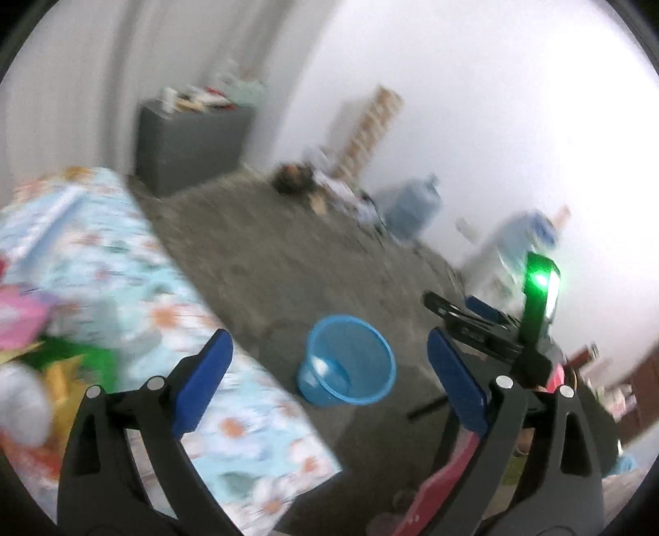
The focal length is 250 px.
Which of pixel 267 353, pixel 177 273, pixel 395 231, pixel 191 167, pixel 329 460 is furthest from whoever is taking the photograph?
pixel 395 231

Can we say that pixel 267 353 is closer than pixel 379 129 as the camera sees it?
Yes

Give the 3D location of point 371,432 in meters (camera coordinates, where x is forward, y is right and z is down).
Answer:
(0.682, 0.134, 0.553)

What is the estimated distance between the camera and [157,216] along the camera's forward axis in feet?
2.950

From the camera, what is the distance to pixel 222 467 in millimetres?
142

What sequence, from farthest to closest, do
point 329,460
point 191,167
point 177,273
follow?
point 191,167, point 177,273, point 329,460

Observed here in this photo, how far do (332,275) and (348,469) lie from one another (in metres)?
0.786

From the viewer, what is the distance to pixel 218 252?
932mm

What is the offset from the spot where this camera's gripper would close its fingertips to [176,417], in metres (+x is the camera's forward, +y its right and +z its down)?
(-0.075, -0.047, 0.012)

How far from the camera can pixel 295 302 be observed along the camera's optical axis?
931 mm

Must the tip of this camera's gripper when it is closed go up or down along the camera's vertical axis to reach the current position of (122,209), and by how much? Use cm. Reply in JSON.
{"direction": "up", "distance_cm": 11.3}

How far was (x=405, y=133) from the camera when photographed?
144.1 cm

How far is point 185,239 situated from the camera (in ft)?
2.936

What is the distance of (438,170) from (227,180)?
1.291 metres

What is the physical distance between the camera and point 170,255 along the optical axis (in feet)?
2.668

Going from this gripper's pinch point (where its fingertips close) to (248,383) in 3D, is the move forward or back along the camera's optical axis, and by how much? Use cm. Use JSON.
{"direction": "forward", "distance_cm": 8.3}

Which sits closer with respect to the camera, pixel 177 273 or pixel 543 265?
pixel 543 265

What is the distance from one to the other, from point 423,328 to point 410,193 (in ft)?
2.620

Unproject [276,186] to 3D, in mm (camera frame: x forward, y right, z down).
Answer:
(1422, -315, -450)

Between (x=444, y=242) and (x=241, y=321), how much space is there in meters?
1.444

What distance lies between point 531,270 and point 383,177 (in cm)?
158.9

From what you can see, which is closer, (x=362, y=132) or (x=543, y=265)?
(x=543, y=265)

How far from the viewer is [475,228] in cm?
150.8

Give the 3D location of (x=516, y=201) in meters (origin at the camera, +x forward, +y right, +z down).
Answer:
(1.283, 1.208, -0.397)

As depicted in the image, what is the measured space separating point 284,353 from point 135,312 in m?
0.624

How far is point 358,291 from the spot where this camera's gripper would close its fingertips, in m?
1.001

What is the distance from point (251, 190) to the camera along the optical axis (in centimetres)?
131.0
